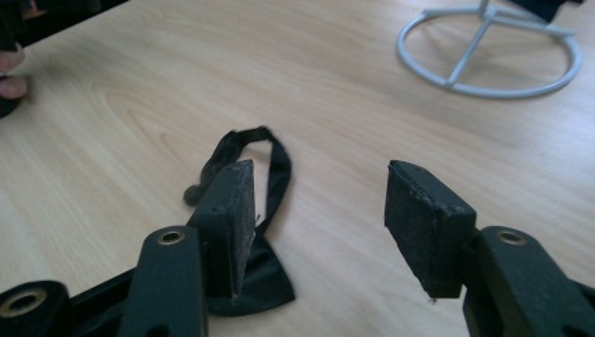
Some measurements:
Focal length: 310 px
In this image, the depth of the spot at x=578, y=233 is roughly 152 mm.
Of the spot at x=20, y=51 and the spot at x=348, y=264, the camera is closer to the spot at x=348, y=264.
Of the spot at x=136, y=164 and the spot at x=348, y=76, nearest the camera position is the spot at x=136, y=164.
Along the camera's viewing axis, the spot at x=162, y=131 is 232 mm out.
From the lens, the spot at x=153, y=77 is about 279 mm away.
